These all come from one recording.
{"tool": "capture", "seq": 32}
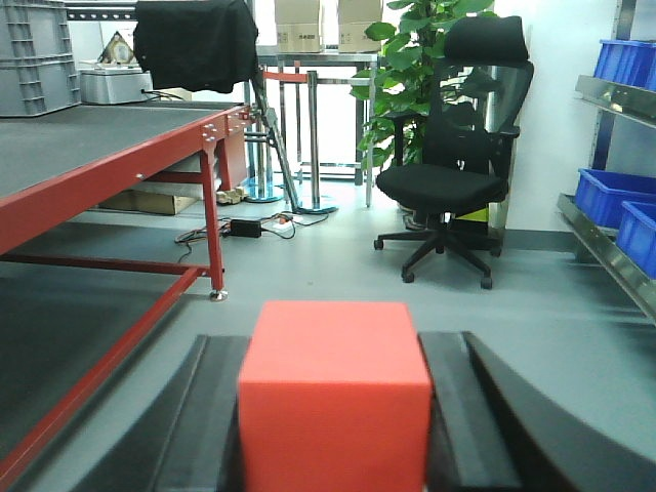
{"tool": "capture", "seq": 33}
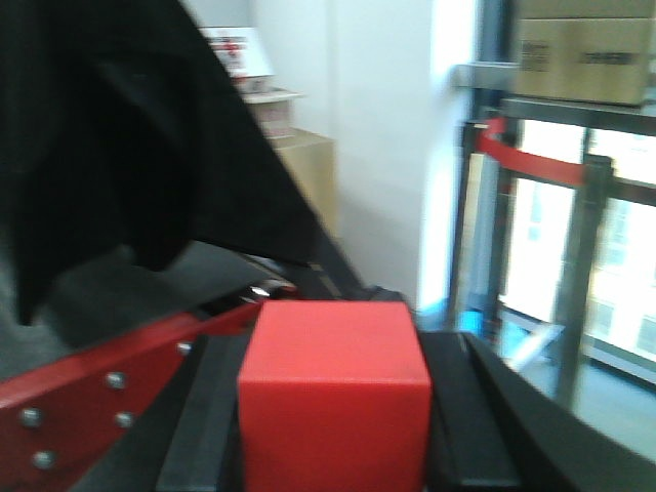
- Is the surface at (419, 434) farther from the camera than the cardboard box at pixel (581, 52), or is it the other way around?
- That would be the cardboard box at pixel (581, 52).
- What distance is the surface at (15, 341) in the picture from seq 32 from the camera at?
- About 186 cm from the camera.
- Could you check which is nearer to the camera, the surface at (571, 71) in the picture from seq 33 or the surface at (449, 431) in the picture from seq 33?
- The surface at (449, 431) in the picture from seq 33 sits closer.
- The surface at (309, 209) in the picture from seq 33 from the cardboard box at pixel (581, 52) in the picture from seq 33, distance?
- It comes to 73 cm.
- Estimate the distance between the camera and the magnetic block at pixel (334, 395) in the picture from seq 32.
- About 8 cm from the camera.
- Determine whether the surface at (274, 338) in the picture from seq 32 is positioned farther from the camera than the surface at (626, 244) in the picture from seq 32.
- No
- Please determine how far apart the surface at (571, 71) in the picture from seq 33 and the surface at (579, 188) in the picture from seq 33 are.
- I get 26 cm.
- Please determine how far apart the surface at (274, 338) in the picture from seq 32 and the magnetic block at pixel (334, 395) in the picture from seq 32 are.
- My estimate is 2 cm.
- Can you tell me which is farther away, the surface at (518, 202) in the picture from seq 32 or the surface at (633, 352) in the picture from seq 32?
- the surface at (518, 202) in the picture from seq 32
